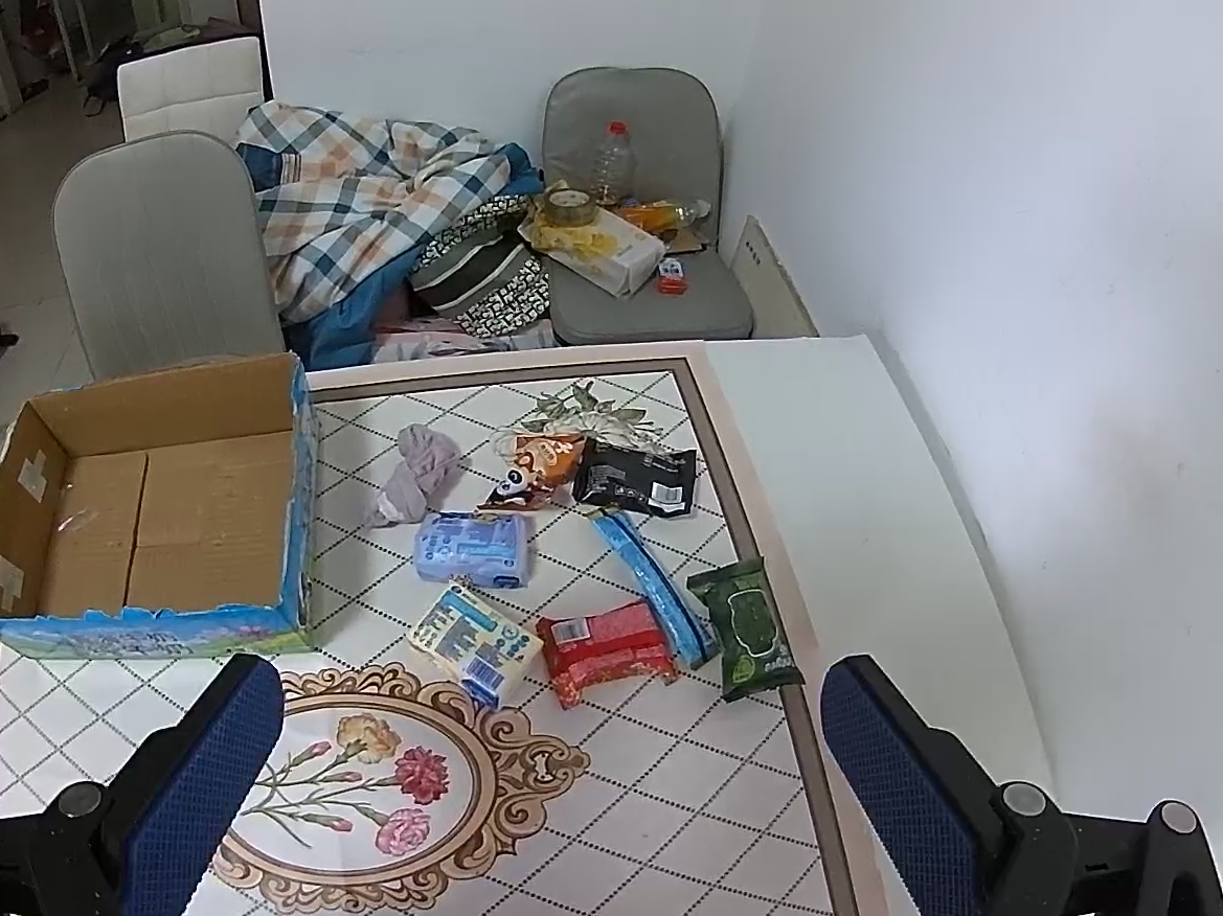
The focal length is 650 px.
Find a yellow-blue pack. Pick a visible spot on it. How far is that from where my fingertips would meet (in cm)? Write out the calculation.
Where the fingertips would meet: at (555, 652), depth: about 12.9 cm
Yellow-blue pack: at (479, 644), depth: about 49.3 cm
Forward = object depth - fingertip depth = 49.3 - 12.9 = 36.4 cm
Right of the fingertips: about -5.6 cm
Down from the fingertips: about 9.7 cm
Straight-line distance = sqrt(forward^2 + right^2 + down^2) = sqrt(36.4^2 + (-5.6)^2 + 9.7^2) = 38.1 cm
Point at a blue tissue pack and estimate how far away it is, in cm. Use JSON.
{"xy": [474, 550], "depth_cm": 54.4}
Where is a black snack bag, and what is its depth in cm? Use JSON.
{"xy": [636, 482], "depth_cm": 61.5}
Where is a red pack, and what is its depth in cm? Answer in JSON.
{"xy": [610, 655], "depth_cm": 51.4}
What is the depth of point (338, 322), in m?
1.09
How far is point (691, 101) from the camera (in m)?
1.15
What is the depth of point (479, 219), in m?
1.14
